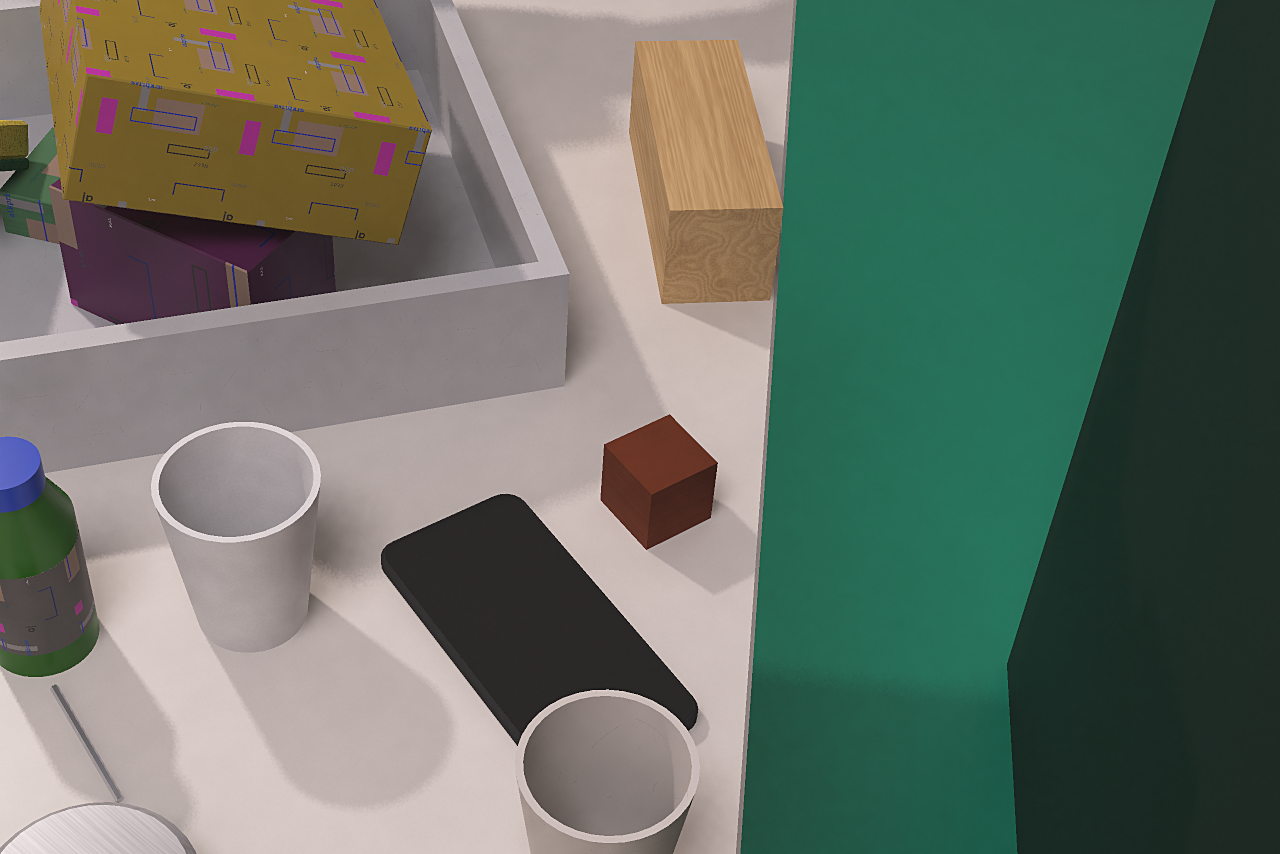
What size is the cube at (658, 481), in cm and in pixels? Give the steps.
Real size ≈ 5.2 cm
Endpoints: (634, 431), (683, 530)
Size in the image = sqrt((683 - 634)^2 + (530 - 431)^2) = 110 px
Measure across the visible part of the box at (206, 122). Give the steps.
Real size ≈ 17.4 cm
Endpoints: (53, 122), (428, 122)
Size in the image = 428 - 53 = 375 px
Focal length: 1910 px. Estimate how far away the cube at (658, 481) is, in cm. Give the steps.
Distance from the camera = focal length * real size / size in the image = 1910 * 5.2 / 110 = 90.3 cm
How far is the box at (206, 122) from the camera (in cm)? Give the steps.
Distance from the camera = focal length * real size / size in the image = 1910 * 17.4 / 375 = 88.6 cm
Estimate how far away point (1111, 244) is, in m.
2.201
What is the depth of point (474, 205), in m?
1.060
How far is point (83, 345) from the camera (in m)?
0.865
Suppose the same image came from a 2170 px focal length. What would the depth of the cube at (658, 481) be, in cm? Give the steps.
Distance from the camera = focal length * real size / size in the image = 2170 * 5.2 / 110 = 102.6 cm
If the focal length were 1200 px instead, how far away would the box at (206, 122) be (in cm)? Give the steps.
Distance from the camera = focal length * real size / size in the image = 1200 * 17.4 / 375 = 55.7 cm
